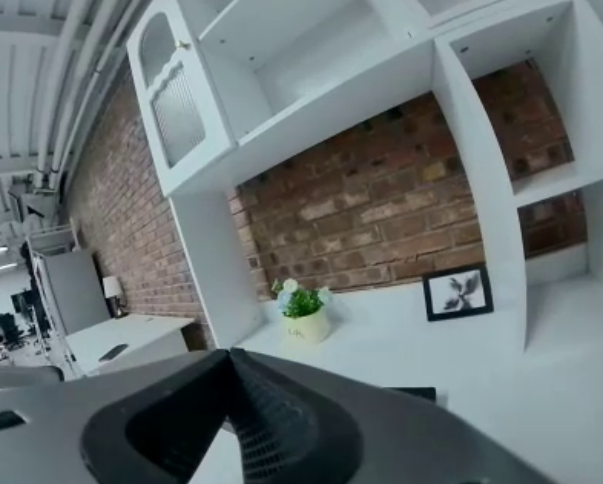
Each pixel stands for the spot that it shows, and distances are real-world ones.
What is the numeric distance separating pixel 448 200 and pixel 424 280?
8.26 inches

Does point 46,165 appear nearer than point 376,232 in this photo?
No

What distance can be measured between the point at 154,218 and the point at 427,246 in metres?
1.30

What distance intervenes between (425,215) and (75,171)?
325.3cm

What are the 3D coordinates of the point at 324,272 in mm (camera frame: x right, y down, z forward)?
(76, 99, 770)

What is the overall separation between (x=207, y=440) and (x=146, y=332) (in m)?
1.26

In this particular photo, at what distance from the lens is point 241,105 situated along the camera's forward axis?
1.660ft

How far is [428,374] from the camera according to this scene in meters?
0.38

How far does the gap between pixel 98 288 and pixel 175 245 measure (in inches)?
63.01

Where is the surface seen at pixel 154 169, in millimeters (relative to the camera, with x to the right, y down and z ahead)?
(-794, -408, 1068)

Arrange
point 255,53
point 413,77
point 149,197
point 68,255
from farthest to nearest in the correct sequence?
point 68,255
point 149,197
point 255,53
point 413,77

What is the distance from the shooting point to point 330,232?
734 mm

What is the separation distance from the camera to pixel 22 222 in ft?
6.12

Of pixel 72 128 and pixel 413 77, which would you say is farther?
pixel 72 128

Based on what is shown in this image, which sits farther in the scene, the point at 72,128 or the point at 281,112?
the point at 72,128

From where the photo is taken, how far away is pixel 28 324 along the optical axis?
191.9cm

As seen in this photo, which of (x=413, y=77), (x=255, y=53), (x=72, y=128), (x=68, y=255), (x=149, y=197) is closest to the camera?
(x=413, y=77)

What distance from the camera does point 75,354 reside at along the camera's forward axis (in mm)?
765

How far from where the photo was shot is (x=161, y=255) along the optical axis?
1.19 meters

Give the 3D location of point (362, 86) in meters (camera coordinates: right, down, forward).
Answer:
(0.120, -0.266, 0.371)

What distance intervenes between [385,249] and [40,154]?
2.98 metres

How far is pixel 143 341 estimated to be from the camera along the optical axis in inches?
34.31

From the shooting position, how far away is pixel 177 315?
1234mm
